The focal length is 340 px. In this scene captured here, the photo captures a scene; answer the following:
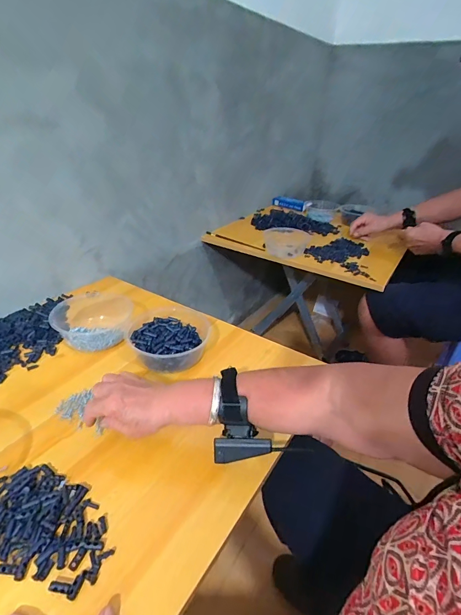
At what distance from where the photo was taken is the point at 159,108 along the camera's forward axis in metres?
0.766

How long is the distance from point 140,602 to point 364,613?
0.197 metres

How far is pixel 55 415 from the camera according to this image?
1.563 ft

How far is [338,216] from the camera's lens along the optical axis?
45.08 inches

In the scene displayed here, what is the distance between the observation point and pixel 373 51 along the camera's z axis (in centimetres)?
96.1

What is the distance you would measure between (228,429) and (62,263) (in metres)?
0.519

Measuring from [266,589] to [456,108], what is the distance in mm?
1358

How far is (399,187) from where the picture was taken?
1289 mm

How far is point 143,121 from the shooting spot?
74.1 centimetres

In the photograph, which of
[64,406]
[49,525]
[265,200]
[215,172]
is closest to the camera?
[49,525]

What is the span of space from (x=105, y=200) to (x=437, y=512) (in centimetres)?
75.4

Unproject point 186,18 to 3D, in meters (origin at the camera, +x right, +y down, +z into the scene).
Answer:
(-0.085, -0.563, 0.671)

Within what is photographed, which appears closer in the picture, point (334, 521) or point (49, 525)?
point (49, 525)

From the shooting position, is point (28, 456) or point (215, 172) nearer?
point (28, 456)

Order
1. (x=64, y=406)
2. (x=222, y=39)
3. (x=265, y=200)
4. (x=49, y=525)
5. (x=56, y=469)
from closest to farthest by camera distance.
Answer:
1. (x=49, y=525)
2. (x=56, y=469)
3. (x=64, y=406)
4. (x=222, y=39)
5. (x=265, y=200)

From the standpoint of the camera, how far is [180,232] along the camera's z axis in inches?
37.98

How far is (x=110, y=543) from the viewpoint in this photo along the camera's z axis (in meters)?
0.349

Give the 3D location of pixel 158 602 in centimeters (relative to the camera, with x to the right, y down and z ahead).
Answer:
(-6.6, 26.9, 31.4)

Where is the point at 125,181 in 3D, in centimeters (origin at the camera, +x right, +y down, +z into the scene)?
(-23.6, -28.3, 77.4)

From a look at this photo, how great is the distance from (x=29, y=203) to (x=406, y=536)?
0.706 m

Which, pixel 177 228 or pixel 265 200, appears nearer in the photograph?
pixel 177 228

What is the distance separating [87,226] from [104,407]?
46.3 centimetres

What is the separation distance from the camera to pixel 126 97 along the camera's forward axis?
68.7 cm
